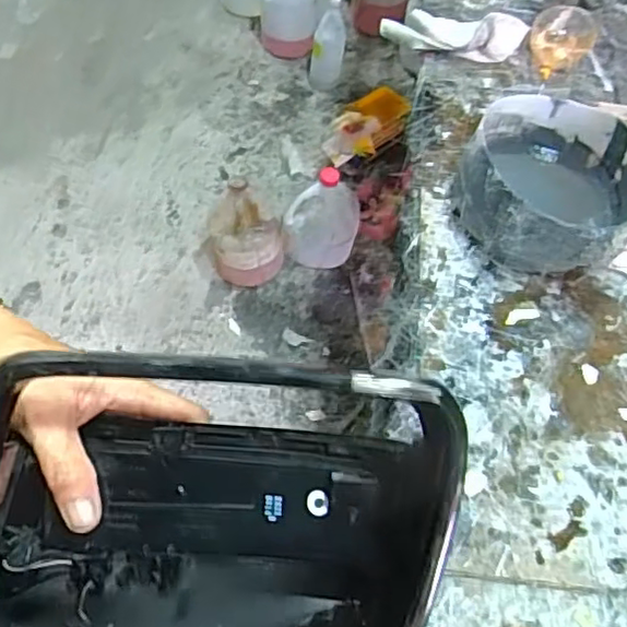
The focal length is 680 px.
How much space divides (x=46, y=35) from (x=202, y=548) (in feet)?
6.246

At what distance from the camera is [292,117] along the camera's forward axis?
1.747 metres

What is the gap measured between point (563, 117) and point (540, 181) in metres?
0.079

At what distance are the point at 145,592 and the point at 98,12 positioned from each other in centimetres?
191.2

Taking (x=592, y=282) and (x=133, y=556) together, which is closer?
(x=133, y=556)

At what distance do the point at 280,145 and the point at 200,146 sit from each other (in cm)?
19.8

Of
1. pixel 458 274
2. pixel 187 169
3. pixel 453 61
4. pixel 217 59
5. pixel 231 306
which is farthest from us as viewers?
pixel 217 59

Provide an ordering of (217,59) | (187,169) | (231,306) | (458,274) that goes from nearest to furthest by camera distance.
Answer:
(458,274), (231,306), (187,169), (217,59)

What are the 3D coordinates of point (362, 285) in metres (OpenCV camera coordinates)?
(0.108, -0.062, 1.527)

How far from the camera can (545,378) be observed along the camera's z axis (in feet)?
2.151

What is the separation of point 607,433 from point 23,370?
0.556 meters

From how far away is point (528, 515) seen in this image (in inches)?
23.14

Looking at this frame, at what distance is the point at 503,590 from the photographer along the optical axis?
0.555 m

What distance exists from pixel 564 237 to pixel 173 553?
0.473 metres

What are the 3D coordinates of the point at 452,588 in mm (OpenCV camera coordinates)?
(112, 222, 554)

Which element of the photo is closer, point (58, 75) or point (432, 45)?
point (432, 45)

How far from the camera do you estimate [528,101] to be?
708mm

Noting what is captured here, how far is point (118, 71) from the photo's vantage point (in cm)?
179.1

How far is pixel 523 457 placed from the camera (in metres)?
0.616

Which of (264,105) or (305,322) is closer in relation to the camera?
(305,322)

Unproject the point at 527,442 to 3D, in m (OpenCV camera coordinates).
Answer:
(0.193, 0.117, 0.623)

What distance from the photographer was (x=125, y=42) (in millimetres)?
1837

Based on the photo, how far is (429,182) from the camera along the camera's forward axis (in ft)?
2.470
